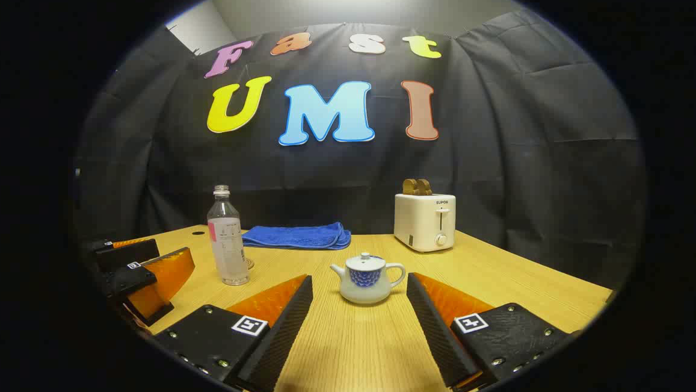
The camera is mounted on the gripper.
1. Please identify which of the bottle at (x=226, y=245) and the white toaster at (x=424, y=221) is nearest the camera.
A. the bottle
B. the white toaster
A
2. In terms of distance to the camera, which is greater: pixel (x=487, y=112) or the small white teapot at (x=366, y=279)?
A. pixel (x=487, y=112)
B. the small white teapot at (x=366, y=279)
A
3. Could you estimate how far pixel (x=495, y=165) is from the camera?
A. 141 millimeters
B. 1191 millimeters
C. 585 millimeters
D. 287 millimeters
C
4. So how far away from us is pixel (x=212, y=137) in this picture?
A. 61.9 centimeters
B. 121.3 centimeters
A
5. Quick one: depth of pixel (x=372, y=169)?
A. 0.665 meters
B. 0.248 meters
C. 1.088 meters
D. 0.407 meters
A
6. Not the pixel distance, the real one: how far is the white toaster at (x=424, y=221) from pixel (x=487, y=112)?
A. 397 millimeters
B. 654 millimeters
B
